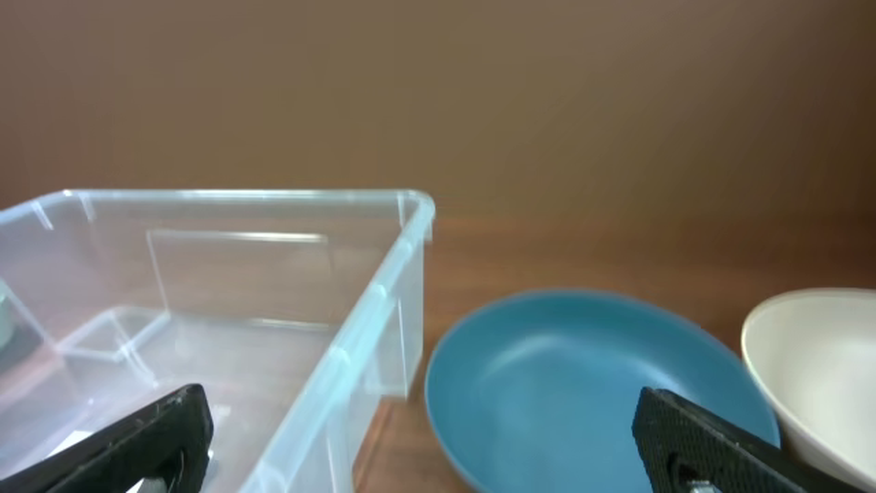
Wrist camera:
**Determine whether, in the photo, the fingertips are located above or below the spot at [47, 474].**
above

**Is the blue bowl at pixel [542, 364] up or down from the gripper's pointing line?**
down

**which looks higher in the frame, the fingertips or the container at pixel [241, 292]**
the container at pixel [241, 292]

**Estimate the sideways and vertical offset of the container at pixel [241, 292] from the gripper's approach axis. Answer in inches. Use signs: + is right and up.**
(-7.3, -5.8)

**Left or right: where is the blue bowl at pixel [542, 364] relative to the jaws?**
right

